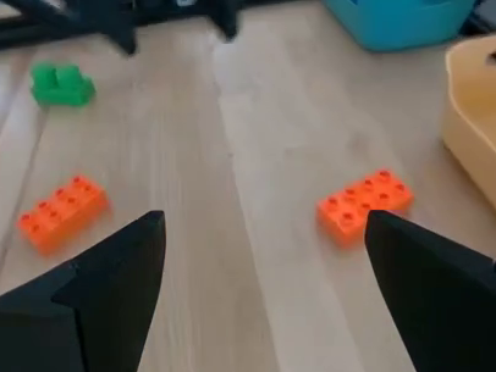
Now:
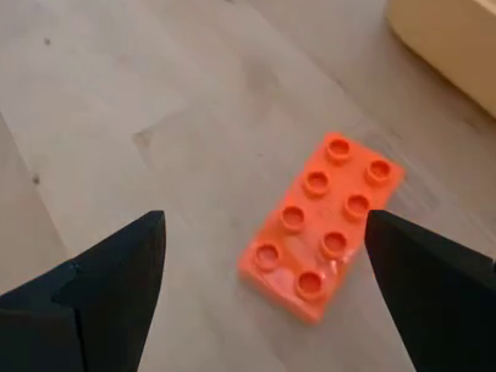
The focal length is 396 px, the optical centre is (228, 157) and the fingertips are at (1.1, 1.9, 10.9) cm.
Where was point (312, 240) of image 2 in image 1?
[356, 203]
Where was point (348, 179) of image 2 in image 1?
[383, 187]
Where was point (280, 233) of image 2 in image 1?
[342, 197]
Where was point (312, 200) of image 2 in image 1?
[362, 190]
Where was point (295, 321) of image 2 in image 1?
[335, 243]
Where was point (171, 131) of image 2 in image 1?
[301, 152]
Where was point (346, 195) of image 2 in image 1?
[379, 192]
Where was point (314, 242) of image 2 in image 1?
[357, 204]
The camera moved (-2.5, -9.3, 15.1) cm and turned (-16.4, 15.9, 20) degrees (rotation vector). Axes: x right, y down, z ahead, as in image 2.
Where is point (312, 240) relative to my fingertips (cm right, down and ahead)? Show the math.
Same point in image 1: (356, 203)
Lens distortion: small
Without the rotation = (356, 203) rotated by (16.4, -15.9, -20) degrees = (233, 64)
Parallax in y = 64 - 240 = -176 px
Pixels from centre = 64 - 157 = -93 px
Depth = (focal length · move down - pixels from centre · move ahead) / parallax = (396 · (-9.3) - (-93) · 15.1) / (-176) = (-3682.8 - (-1404.3)) / (-176) = -2278.5 / (-176) = 12.9 cm
Right of the camera = (x - centre x) · depth / focal length = (312 - 228) · 12.9 / 396 = 2.7 cm
Down from the camera = (y - centre y) · depth / focal length = (240 - 157) · 12.9 / 396 = 2.7 cm
Offset = (right, down, depth) - fingertips = (2.7, 2.7, 12.9) - (1.1, 1.9, 10.9) = (1.6, 0.8, 2.0) cm
Between the fingers? no
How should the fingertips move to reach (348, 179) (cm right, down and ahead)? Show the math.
Same point in image 1: (383, 187)
Lens distortion: small
Without the rotation = (383, 187) rotated by (16.4, -15.9, -20) degrees = (252, 41)
Parallax in y = 41 - 179 = -138 px
Pixels from centre = 41 - 157 = -116 px
Depth = (focal length · move down - pixels from centre · move ahead) / parallax = (396 · (-9.3) - (-116) · 15.1) / (-138) = (-3682.8 - (-1751.6)) / (-138) = -1931.2 / (-138) = 14.0 cm
Right of the camera = (x - centre x) · depth / focal length = (348 - 228) · 14.0 / 396 = 4.2 cm
Down from the camera = (y - centre y) · depth / focal length = (179 - 157) · 14.0 / 396 = 0.8 cm
Offset = (right, down, depth) - fingertips = (4.2, 0.8, 14.0) - (1.1, 1.9, 10.9) = (3.1, -1.1, 3.1) cm
Between the fingers? no
